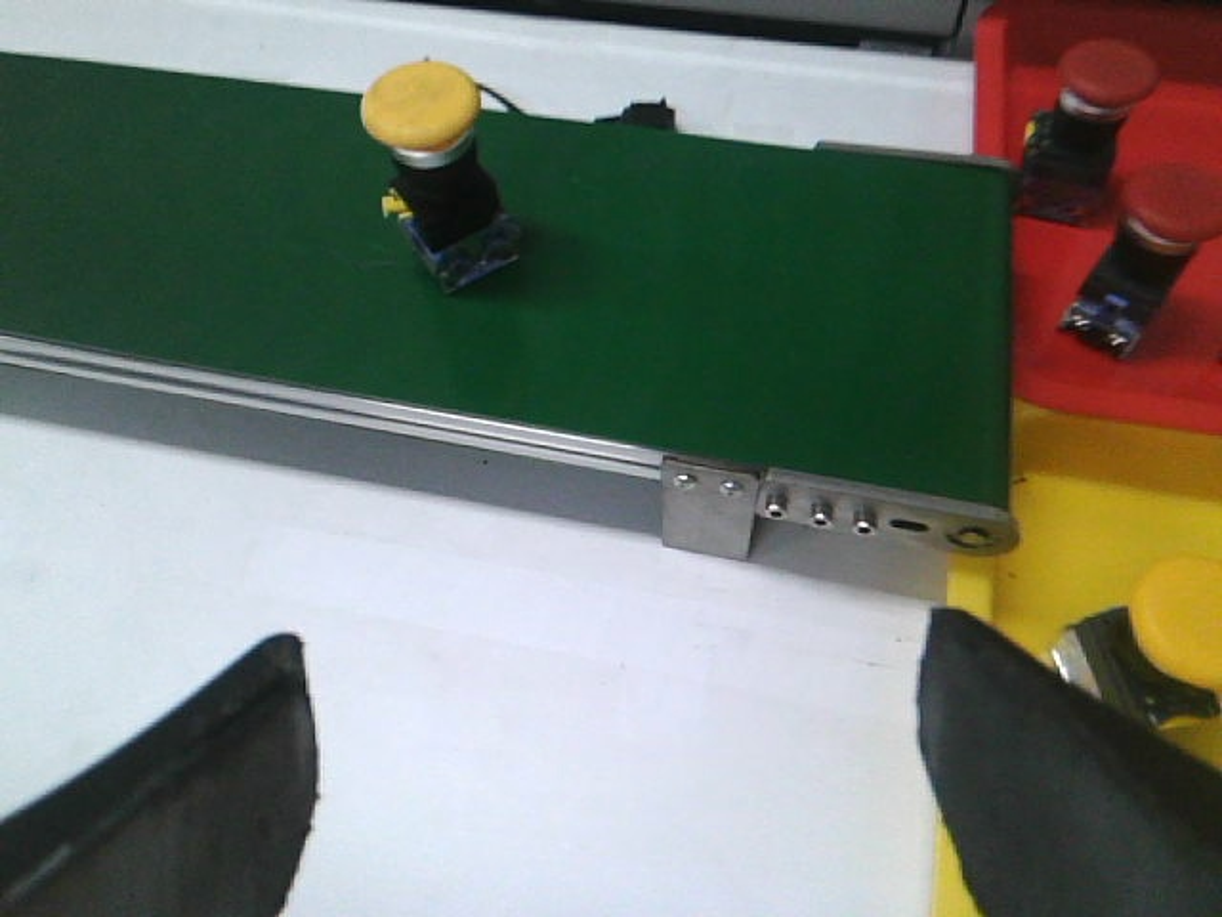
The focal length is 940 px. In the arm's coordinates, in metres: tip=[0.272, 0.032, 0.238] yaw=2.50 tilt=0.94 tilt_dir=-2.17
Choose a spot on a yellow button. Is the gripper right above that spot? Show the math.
Yellow button: at (1177, 600)
Going straight down, the gripper lands at: (674, 915)
Gap right in the image ~ 0.146 m
Gap up in the image ~ 0.067 m
Image right, in the arm's axes = (cos(yaw), sin(yaw)) = (cos(2.50), sin(2.50)) = (-0.801, 0.598)
Image up, in the arm's axes = (-sin(yaw), cos(yaw)) = (-0.598, -0.801)
Move = gap right * image right + gap up * image up = 0.146 * (-0.801, 0.598) + 0.067 * (-0.598, -0.801) = (-0.157, 0.034) m
Target = tip + move = (0.272, 0.032) + (-0.157, 0.034) = (0.115, 0.066) m
Distance to move = sqrt((-0.157)**2 + 0.034**2) = 0.161 m
Lined up (within 0.02 m)? 0.161 >= 0.02, so no
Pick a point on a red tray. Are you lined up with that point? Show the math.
Red tray: at (1169, 386)
Going straight down, the gripper lands at: (674, 915)
Gap right in the image ~ 0.212 m
Gap up in the image ~ 0.187 m
Image right, in the arm's axes = (cos(yaw), sin(yaw)) = (cos(2.50), sin(2.50)) = (-0.801, 0.598)
Image up, in the arm's axes = (-sin(yaw), cos(yaw)) = (-0.598, -0.801)
Move = gap right * image right + gap up * image up = 0.212 * (-0.801, 0.598) + 0.187 * (-0.598, -0.801) = (-0.282, -0.023) m
Target = tip + move = (0.272, 0.032) + (-0.282, -0.023) = (-0.010, 0.009) m
Distance to move = sqrt((-0.282)**2 + (-0.023)**2) = 0.283 m
Lined up (within 0.02 m)? 0.283 >= 0.02, so no
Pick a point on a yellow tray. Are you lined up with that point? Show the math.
Yellow tray: at (1114, 497)
Going straight down, the gripper lands at: (674, 915)
Gap right in the image ~ 0.177 m
Gap up in the image ~ 0.139 m
Image right, in the arm's axes = (cos(yaw), sin(yaw)) = (cos(2.50), sin(2.50)) = (-0.801, 0.598)
Image up, in the arm's axes = (-sin(yaw), cos(yaw)) = (-0.598, -0.801)
Move = gap right * image right + gap up * image up = 0.177 * (-0.801, 0.598) + 0.139 * (-0.598, -0.801) = (-0.225, -0.005) m
Target = tip + move = (0.272, 0.032) + (-0.225, -0.005) = (0.047, 0.027) m
Distance to move = sqrt((-0.225)**2 + (-0.005)**2) = 0.225 m
Lined up (within 0.02 m)? 0.225 >= 0.02, so no
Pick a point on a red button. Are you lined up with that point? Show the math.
Red button: at (1104, 71)
Going straight down, the gripper lands at: (674, 915)
Gap right in the image ~ 0.190 m
Gap up in the image ~ 0.289 m
Image right, in the arm's axes = (cos(yaw), sin(yaw)) = (cos(2.50), sin(2.50)) = (-0.801, 0.598)
Image up, in the arm's axes = (-sin(yaw), cos(yaw)) = (-0.598, -0.801)
Move = gap right * image right + gap up * image up = 0.190 * (-0.801, 0.598) + 0.289 * (-0.598, -0.801) = (-0.325, -0.118) m
Target = tip + move = (0.272, 0.032) + (-0.325, -0.118) = (-0.053, -0.086) m
Distance to move = sqrt((-0.325)**2 + (-0.118)**2) = 0.346 m
Lined up (within 0.02 m)? 0.346 >= 0.02, so no
